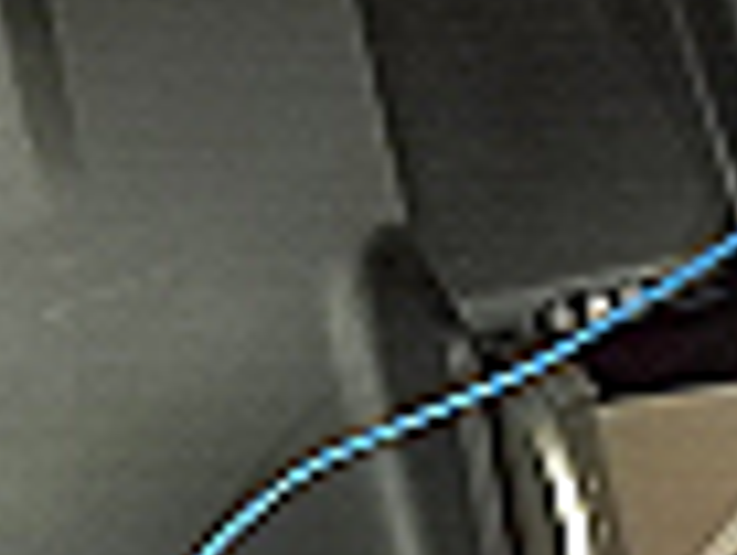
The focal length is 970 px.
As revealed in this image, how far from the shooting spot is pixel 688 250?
47.0 cm

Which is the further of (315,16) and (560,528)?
(315,16)

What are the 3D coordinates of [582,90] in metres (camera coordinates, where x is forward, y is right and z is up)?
(0.476, 0.107, 0.093)

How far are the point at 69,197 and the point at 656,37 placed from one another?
0.295 metres

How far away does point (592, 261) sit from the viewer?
45.6 centimetres

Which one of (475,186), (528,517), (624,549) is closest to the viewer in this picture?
(624,549)

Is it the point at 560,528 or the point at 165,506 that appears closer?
the point at 560,528

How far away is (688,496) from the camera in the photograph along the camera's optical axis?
0.280m

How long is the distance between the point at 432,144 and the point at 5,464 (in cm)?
22.3

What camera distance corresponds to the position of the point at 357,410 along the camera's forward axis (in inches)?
15.31

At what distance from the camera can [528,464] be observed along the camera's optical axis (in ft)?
1.127

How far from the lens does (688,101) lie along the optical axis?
48.6 cm

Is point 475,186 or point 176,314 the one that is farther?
point 475,186

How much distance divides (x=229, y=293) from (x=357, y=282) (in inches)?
1.99

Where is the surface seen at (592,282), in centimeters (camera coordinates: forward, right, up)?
(45.3, 10.7, -0.3)

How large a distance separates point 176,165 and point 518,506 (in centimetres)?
18.9

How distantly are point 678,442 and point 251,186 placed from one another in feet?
0.666

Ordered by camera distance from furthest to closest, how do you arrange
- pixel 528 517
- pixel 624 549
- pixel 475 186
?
1. pixel 475 186
2. pixel 528 517
3. pixel 624 549

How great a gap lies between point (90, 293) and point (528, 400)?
0.563ft

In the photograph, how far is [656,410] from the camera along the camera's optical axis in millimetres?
288

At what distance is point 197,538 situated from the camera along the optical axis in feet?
1.231

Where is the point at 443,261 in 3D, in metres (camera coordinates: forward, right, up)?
(0.441, 0.035, 0.007)

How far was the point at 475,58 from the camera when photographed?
467 mm
